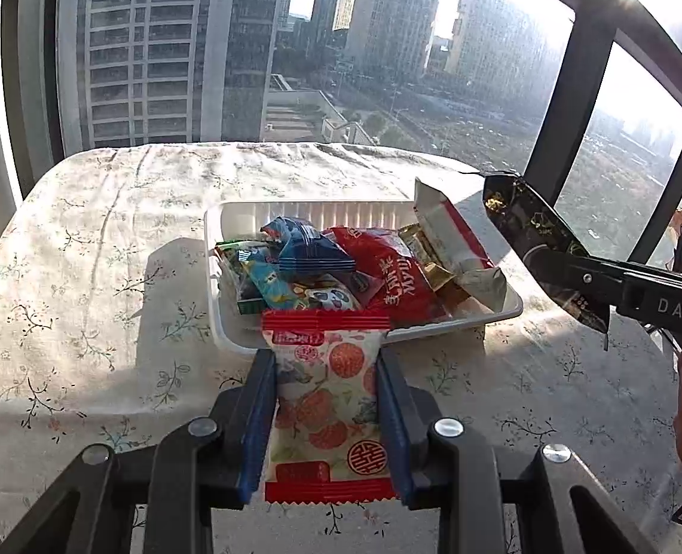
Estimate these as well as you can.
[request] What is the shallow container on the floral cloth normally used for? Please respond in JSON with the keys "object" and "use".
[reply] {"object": "tray", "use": "holding or carrying small items"}
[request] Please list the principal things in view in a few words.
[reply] Wrapped packets, white tray, floral cloth, gripper jaws, windows, buildings.
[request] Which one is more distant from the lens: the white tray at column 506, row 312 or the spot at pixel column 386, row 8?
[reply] the spot at pixel column 386, row 8
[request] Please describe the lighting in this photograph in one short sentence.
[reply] Bright sunlight enters through the windows and casts strong shadows on the cloth.
